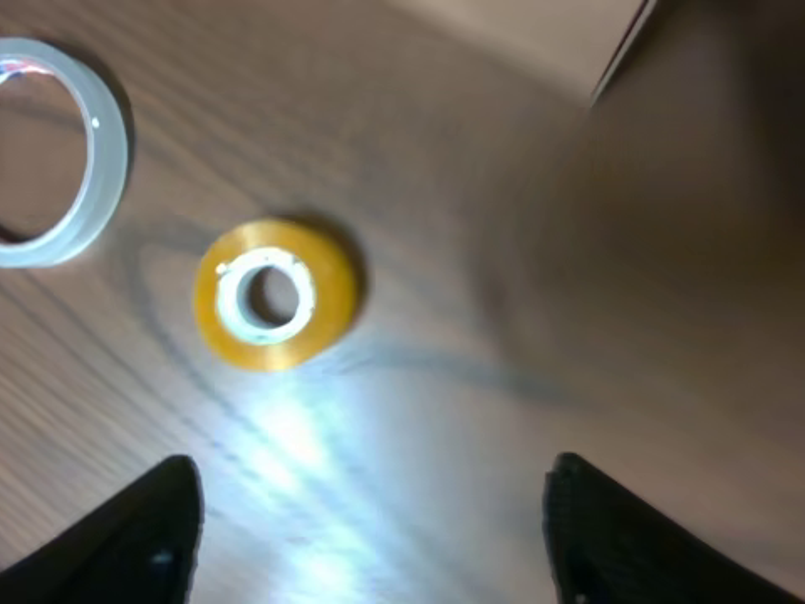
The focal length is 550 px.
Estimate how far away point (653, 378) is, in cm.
18.3
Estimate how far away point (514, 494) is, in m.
0.19
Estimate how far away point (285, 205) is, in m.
0.21
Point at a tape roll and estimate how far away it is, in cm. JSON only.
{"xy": [9, 57], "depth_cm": 22.3}
